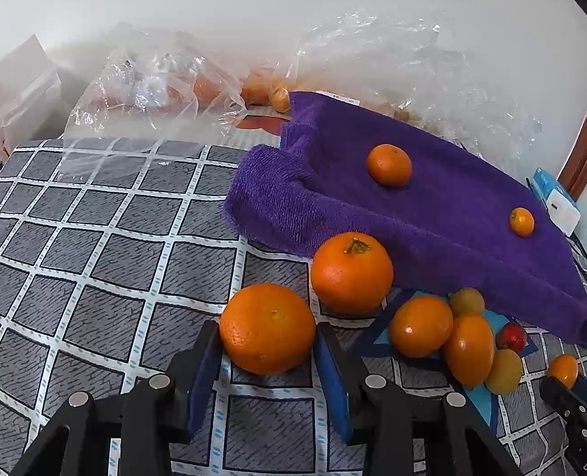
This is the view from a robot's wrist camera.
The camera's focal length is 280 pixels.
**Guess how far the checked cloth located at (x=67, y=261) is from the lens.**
Around 12 centimeters.

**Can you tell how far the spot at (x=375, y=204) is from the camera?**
Around 21 centimeters.

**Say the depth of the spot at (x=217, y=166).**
Around 20 centimeters.

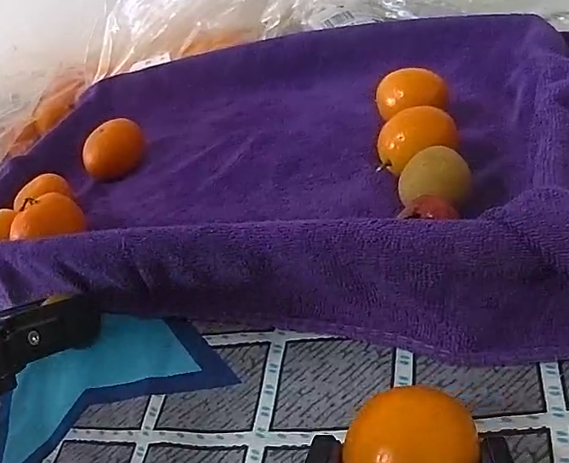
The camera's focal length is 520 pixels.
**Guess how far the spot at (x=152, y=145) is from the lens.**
Around 34 centimeters.

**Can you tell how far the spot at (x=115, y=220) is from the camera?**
Around 28 centimeters.

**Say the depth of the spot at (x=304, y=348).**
Around 17 centimeters.

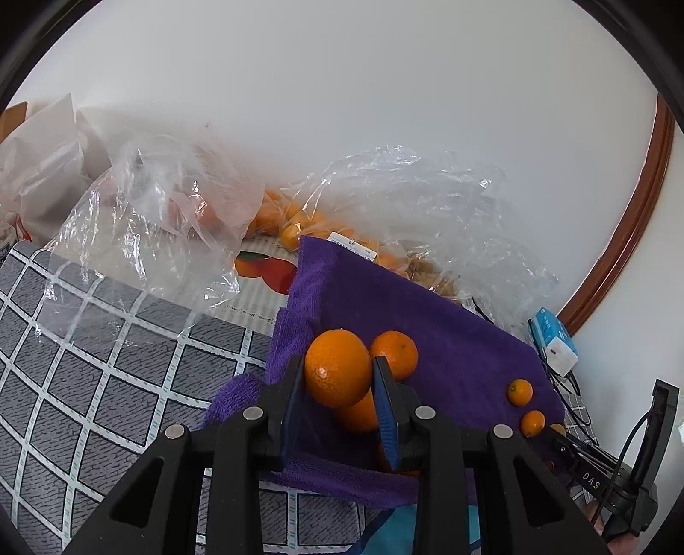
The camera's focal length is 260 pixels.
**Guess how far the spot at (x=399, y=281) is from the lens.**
Around 27 centimeters.

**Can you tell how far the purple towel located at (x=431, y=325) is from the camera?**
Around 28 centimeters.

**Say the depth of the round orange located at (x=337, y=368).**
Around 10 centimeters.

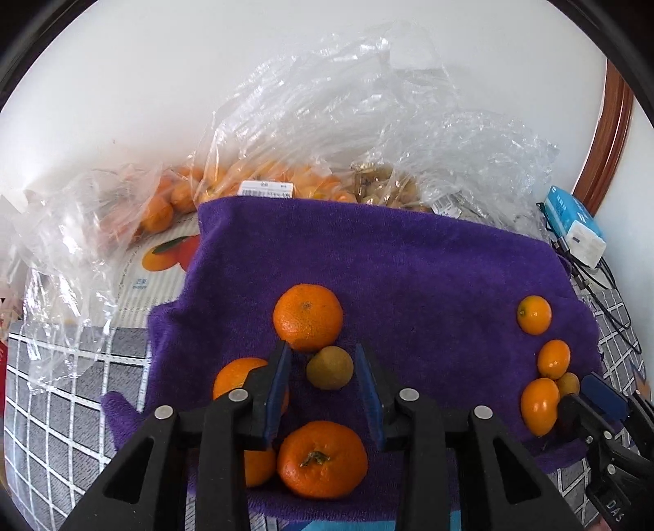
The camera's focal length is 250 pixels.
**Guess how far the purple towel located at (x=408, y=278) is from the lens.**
Around 19 centimeters.

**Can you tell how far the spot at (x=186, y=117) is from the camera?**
Around 23 centimeters.

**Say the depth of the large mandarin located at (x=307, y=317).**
Around 14 centimeters.

